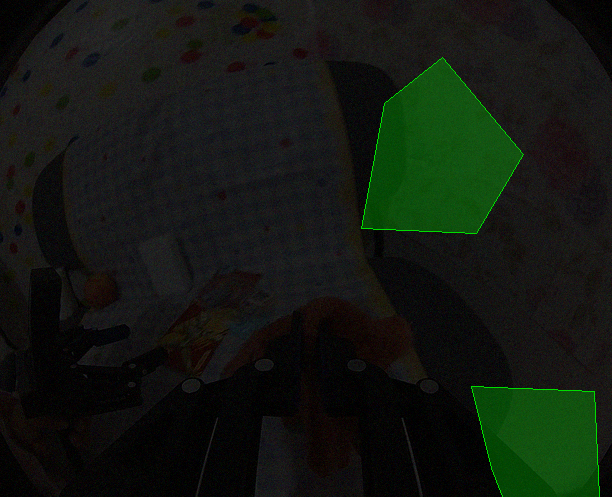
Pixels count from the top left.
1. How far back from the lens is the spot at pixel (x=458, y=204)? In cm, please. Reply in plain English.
The spot at pixel (x=458, y=204) appears at a camera distance of 36.3 cm.
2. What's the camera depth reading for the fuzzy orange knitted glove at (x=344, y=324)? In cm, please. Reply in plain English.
The camera is separated from the fuzzy orange knitted glove at (x=344, y=324) by 11.8 cm.
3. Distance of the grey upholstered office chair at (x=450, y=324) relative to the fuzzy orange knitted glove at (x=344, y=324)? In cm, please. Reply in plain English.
Going straight from the fuzzy orange knitted glove at (x=344, y=324) to the grey upholstered office chair at (x=450, y=324) covers 19.5 cm.
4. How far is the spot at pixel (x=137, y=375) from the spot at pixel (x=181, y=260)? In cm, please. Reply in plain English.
Measured in 3D, the distance from the spot at pixel (x=137, y=375) to the spot at pixel (x=181, y=260) is 24.5 cm.
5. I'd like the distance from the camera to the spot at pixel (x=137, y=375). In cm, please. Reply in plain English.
The depth of the spot at pixel (x=137, y=375) is 13.9 cm.
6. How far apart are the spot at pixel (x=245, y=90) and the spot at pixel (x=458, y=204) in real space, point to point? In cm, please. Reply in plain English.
The straight-line distance between the spot at pixel (x=245, y=90) and the spot at pixel (x=458, y=204) is 42.2 cm.
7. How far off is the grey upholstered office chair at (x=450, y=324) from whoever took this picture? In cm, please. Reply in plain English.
The distance between the lens and the grey upholstered office chair at (x=450, y=324) is 23.5 cm.
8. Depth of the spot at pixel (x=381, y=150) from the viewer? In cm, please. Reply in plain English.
In this image, the depth of the spot at pixel (x=381, y=150) is roughly 33.7 cm.
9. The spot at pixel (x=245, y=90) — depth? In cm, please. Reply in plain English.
Seen from the camera, the spot at pixel (x=245, y=90) lies at a depth of 29.8 cm.
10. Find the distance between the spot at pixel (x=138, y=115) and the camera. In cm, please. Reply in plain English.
By my estimate, the spot at pixel (x=138, y=115) is 26.6 cm from the camera.
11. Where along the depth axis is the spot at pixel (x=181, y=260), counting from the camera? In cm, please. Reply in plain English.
The camera is separated from the spot at pixel (x=181, y=260) by 35.4 cm.
